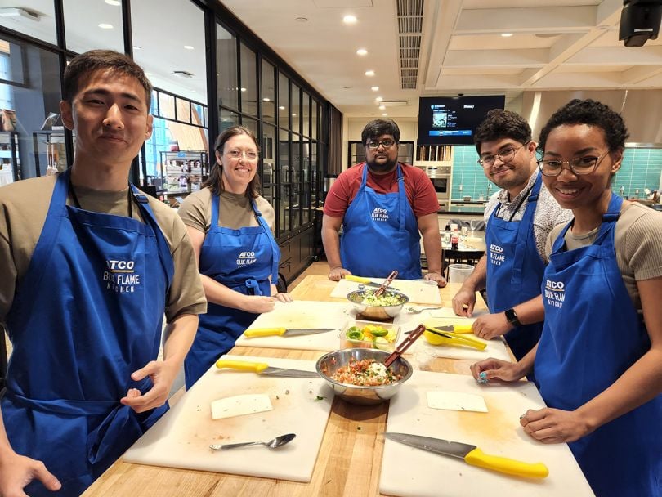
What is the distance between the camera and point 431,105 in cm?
631

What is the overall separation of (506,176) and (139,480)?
1610 mm

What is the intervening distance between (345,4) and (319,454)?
11.3ft

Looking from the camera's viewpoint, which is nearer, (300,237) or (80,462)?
(80,462)

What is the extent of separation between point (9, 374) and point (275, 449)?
62cm

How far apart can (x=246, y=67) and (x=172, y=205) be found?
1.64 m

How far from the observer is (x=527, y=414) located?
98cm

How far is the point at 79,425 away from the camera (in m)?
0.95

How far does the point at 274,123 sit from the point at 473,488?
16.9 feet

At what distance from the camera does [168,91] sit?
19.0 feet

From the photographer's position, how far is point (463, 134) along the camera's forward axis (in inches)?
246

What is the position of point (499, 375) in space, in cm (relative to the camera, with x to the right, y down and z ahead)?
(47, 35, 117)

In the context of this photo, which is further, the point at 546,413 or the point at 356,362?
the point at 356,362

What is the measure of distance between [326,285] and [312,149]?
18.9 ft

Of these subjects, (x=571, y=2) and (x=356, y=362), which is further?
(x=571, y=2)

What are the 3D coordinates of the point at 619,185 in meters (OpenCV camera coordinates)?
(5.15, -1.12, 7.50)

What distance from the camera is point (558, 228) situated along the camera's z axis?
1354 millimetres

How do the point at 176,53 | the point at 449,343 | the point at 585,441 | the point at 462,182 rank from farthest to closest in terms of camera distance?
the point at 462,182 → the point at 176,53 → the point at 449,343 → the point at 585,441

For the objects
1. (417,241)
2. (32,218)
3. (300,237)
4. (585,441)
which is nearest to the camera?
(32,218)

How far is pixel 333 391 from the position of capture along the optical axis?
1.11 m

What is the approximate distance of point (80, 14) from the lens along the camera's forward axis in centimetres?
231

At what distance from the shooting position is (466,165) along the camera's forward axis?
8211 mm

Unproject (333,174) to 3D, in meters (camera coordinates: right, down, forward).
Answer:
(0.04, -1.55, 8.80)
